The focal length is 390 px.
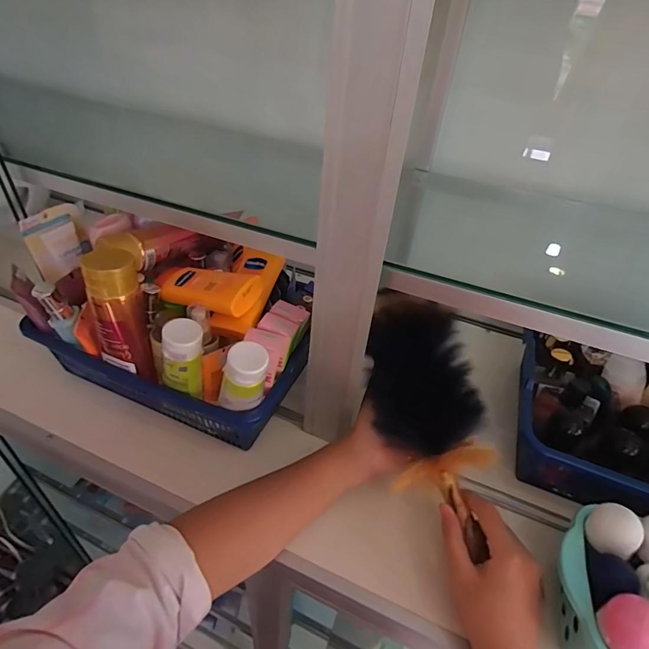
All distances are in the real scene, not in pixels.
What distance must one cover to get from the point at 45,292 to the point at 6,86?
675 mm

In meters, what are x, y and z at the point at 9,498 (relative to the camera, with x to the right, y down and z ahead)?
(-1.001, 0.554, 1.252)

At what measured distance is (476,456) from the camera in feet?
1.277

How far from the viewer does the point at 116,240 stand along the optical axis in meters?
0.439

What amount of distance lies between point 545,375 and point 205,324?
1.390 feet

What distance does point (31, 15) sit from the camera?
0.759 meters

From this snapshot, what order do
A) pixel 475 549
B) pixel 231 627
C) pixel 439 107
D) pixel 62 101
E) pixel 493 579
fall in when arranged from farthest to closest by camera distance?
pixel 231 627, pixel 62 101, pixel 439 107, pixel 475 549, pixel 493 579

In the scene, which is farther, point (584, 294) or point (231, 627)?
point (231, 627)

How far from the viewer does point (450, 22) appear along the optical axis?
0.463m

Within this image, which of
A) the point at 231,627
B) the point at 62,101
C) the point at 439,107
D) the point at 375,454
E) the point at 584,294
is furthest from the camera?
the point at 231,627

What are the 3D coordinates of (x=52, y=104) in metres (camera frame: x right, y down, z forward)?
(-0.625, -0.506, 0.906)

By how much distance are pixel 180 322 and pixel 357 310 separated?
0.176 meters

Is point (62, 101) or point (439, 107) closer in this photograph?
point (439, 107)

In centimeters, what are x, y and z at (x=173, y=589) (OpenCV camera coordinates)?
(-12.0, 21.1, 31.3)

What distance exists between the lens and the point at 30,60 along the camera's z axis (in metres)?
0.807

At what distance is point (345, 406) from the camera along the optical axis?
1.472ft

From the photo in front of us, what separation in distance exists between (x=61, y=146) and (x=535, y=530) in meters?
1.240

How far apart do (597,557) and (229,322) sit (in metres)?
0.407

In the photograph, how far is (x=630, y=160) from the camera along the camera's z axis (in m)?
0.565

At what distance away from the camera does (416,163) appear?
571 mm

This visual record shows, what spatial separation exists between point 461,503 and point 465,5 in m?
0.546

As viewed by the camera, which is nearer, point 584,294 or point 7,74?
point 584,294

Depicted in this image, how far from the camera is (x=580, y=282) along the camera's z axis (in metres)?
0.635
